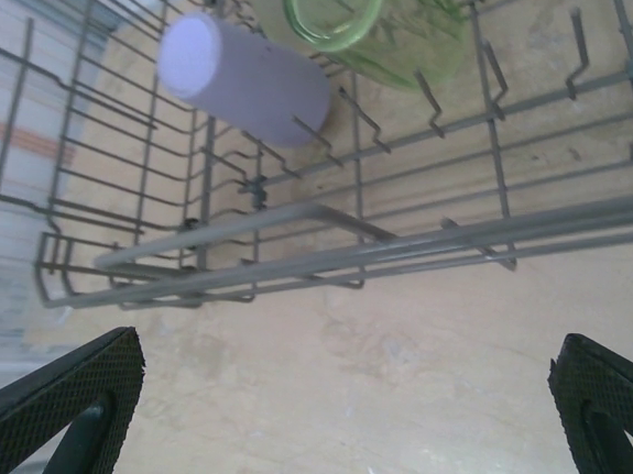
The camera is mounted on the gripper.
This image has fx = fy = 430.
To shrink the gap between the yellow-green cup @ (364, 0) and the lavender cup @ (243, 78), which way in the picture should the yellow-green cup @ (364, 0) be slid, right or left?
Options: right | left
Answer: left
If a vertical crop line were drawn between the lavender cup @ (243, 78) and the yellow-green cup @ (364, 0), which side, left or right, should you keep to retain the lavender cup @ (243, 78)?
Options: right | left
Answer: left
